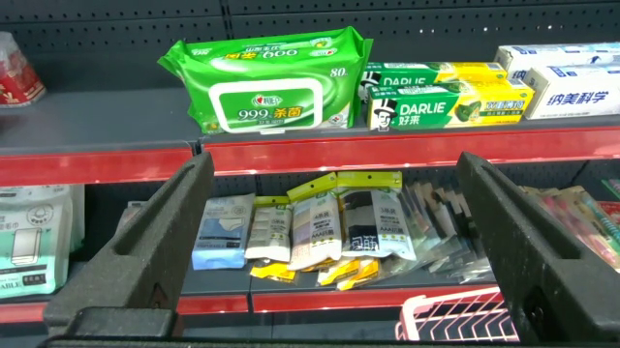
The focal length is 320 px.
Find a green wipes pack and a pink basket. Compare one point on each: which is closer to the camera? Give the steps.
Green wipes pack: at (272, 85), depth ≈ 32.1 cm
Pink basket: at (461, 317), depth ≈ 79.9 cm
Depths: 32.1 < 79.9
Closer: green wipes pack
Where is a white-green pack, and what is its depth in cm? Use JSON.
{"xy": [35, 206], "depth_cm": 71.5}
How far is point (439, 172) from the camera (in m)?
0.872
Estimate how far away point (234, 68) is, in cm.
31.2
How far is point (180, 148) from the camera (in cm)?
38.7
